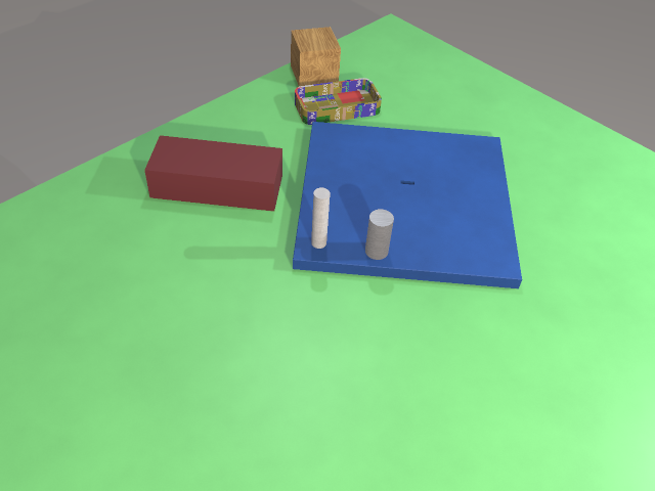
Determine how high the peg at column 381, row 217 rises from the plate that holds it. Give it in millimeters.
39
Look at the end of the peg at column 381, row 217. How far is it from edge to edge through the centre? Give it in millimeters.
19
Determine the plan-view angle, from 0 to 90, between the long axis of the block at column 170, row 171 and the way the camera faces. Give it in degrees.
87
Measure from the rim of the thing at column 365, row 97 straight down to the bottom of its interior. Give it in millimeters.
13
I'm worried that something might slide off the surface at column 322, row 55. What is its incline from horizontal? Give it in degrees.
89
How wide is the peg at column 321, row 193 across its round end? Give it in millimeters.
13
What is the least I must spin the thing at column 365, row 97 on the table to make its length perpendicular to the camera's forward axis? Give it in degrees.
17
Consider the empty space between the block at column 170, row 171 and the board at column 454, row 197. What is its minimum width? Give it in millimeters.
22
